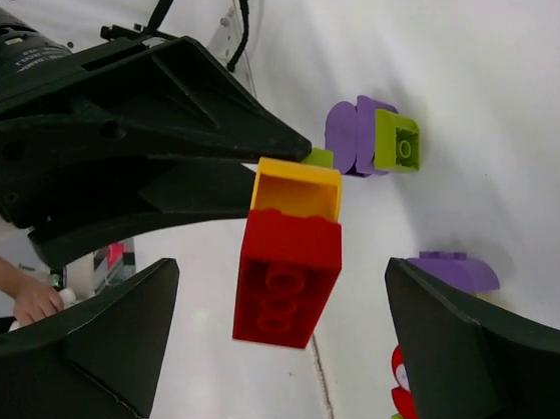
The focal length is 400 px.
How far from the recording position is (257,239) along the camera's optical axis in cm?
12.5

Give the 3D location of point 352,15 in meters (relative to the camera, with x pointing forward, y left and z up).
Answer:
(0.374, -0.069, 0.186)

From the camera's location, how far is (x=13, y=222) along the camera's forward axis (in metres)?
0.170

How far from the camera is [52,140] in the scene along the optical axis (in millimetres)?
144

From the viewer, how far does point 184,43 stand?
184 mm

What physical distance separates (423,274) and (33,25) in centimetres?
86.8

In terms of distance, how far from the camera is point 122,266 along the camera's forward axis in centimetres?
84.5

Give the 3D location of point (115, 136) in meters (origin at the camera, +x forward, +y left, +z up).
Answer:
(0.154, 0.064, 0.028)

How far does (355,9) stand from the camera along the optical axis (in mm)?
370

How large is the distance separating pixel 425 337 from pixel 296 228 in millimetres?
51

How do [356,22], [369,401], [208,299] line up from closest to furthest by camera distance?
[369,401] → [356,22] → [208,299]

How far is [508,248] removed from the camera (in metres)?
0.248

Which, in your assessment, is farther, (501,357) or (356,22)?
(356,22)

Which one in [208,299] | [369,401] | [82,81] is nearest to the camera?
[82,81]

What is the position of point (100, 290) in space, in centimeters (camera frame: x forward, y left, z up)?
(98.5, 44.6, -20.2)

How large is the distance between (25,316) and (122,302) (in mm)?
905

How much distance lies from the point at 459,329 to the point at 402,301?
0.043 metres

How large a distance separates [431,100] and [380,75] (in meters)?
0.061

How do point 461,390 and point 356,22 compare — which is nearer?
point 461,390

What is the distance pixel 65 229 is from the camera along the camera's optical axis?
0.179 m

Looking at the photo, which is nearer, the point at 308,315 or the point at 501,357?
the point at 501,357

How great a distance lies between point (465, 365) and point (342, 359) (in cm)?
29.2

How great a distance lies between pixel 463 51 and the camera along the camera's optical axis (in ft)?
0.920
